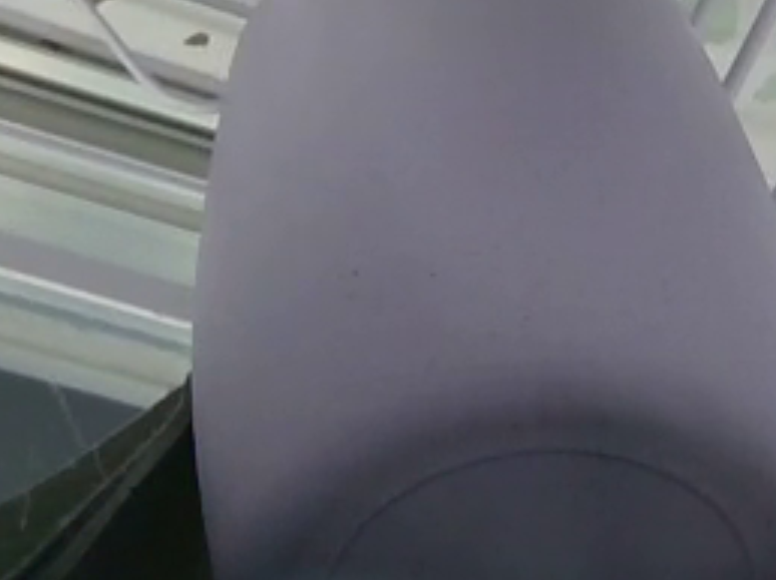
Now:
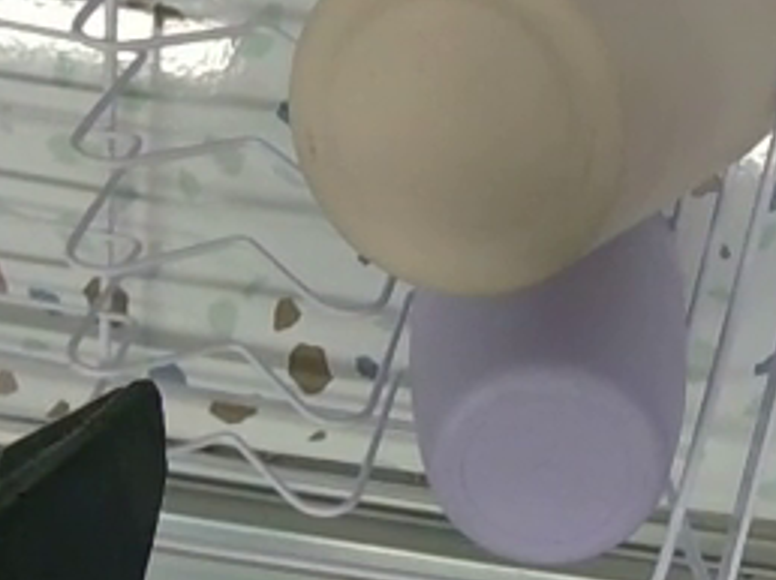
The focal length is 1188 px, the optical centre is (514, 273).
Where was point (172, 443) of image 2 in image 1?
[4, 13]
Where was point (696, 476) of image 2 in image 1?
hidden
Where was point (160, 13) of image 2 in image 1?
out of view
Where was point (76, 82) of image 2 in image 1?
out of view
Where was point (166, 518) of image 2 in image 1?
out of view
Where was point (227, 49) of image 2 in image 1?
out of view
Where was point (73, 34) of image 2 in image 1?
out of view
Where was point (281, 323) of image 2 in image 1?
out of view
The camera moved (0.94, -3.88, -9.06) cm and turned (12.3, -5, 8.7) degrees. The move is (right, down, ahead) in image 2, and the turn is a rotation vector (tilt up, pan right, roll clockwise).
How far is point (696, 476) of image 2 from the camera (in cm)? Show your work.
Same point in image 1: hidden, so can't triangulate
Estimated depth ≈ 40.9 cm
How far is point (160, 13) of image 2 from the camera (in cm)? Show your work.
Same point in image 1: out of view, so can't triangulate
Estimated depth ≈ 35.5 cm
